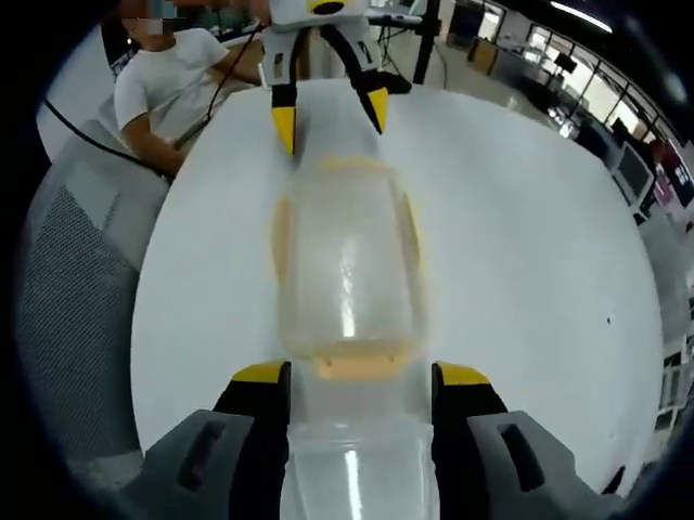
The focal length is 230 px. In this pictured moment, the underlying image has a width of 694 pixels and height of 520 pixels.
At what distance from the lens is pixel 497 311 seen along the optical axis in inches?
6.66

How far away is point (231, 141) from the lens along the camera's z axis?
24.6cm

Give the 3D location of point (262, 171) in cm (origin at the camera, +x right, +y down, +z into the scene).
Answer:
(-10.1, -10.0, 22.0)

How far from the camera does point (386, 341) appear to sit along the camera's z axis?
0.157 metres

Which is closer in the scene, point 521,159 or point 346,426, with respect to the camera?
point 346,426

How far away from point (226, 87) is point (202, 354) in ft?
2.865

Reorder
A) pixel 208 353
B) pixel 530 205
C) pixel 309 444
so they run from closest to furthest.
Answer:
pixel 309 444 → pixel 208 353 → pixel 530 205

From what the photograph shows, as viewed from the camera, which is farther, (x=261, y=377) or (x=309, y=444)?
(x=309, y=444)

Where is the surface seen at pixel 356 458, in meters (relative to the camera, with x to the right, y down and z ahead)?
(0.000, 0.139, 0.120)

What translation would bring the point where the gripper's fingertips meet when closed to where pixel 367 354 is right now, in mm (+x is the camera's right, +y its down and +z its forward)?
(-4, 8, 24)

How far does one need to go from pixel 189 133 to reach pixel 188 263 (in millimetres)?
673

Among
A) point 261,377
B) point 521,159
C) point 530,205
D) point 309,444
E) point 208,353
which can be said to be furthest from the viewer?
point 521,159

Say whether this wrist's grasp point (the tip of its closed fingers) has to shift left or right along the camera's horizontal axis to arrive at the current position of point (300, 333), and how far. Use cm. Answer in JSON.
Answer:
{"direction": "left", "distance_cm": 5.1}

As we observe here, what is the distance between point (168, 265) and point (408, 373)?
0.773ft

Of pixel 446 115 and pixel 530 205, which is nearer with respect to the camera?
pixel 530 205

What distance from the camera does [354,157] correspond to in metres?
0.232

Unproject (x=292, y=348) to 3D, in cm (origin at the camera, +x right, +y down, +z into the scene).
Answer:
(-4.6, 6.0, 15.2)

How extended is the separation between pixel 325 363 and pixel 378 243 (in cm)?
10.3

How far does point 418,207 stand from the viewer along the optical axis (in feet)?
0.680

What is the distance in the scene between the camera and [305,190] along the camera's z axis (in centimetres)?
20.9

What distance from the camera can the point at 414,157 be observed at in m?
0.238

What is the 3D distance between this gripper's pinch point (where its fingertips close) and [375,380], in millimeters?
32

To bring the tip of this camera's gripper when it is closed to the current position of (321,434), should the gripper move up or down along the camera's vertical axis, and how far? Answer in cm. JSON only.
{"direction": "down", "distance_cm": 6.5}

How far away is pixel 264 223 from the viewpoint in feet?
0.631

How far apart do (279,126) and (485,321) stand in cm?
24.2

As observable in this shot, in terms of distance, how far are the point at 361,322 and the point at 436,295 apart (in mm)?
63

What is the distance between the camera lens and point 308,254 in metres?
0.182
